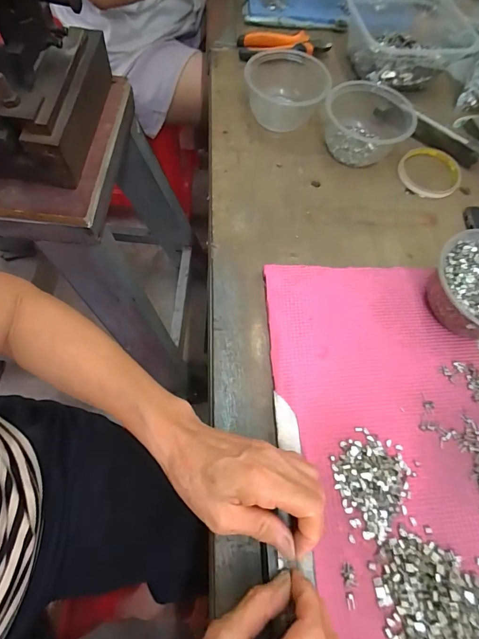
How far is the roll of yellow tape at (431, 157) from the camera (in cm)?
50.6
